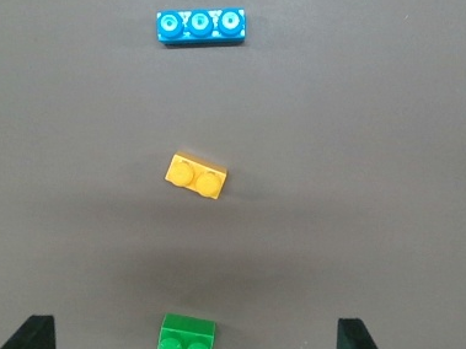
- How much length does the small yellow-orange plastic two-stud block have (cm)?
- 6.2 cm.
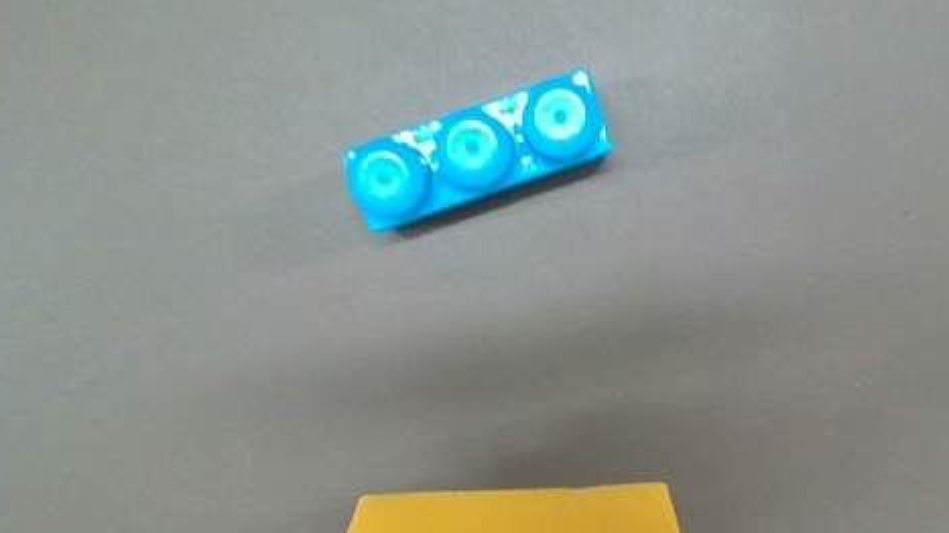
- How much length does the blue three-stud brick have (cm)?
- 8.9 cm.
